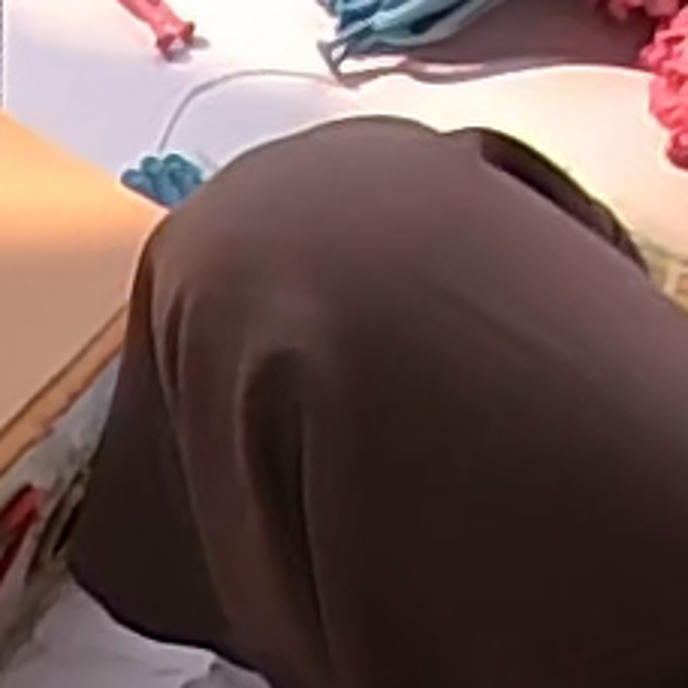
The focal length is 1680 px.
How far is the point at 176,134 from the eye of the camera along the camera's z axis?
2.961 ft

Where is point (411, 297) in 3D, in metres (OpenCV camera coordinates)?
(0.016, -0.011, 0.391)

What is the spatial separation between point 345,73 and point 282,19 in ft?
0.155

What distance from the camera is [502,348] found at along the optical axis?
0.399 m

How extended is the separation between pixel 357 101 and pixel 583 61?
130 millimetres

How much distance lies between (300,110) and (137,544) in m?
0.400

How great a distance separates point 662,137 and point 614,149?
2.7cm

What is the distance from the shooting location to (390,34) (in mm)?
919

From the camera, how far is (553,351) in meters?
0.404

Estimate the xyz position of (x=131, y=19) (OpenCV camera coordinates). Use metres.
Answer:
(-0.118, -0.181, 0.922)

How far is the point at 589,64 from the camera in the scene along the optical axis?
94.5 cm

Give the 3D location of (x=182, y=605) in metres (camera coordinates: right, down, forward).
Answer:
(-0.056, 0.089, 0.579)

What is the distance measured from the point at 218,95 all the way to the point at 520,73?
0.558 ft

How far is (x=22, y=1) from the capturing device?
0.925 m

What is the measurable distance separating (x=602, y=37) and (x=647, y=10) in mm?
28

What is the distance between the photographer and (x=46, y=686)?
0.730 meters

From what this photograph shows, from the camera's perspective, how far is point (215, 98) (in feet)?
2.976

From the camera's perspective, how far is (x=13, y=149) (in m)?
0.574
